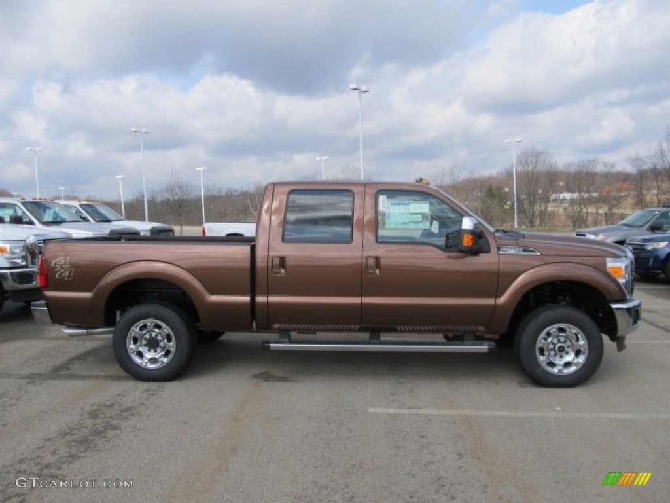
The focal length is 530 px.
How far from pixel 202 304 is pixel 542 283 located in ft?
10.6

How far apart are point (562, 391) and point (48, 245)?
17.0 feet

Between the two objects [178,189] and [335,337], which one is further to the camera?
[178,189]

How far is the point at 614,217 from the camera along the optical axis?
38156mm

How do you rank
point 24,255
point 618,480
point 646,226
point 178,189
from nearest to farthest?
point 618,480 → point 24,255 → point 646,226 → point 178,189

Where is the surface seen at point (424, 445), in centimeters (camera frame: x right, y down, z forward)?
(66, 142, 392)

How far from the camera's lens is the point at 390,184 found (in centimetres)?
523

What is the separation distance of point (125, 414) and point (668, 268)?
11319mm

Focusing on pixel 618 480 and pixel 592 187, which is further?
pixel 592 187

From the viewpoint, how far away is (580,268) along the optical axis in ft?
16.2

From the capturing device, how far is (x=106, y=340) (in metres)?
7.16

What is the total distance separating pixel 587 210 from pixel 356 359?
37975 millimetres

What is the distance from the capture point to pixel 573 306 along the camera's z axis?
530 centimetres

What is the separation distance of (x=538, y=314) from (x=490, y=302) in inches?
19.3

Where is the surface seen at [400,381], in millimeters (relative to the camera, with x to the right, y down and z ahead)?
(652, 1301, 5359)

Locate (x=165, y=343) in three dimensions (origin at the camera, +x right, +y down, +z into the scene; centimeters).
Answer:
(-168, 91, 530)

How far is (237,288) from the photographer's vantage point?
5.14 meters

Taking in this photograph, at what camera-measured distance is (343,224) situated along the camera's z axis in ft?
16.8

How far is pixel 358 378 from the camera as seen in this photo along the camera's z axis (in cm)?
543

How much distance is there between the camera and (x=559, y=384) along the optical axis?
504 centimetres

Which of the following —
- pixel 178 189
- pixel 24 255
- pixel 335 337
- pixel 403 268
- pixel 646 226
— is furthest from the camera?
pixel 178 189

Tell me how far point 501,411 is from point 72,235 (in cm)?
964

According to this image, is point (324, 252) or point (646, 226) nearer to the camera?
point (324, 252)
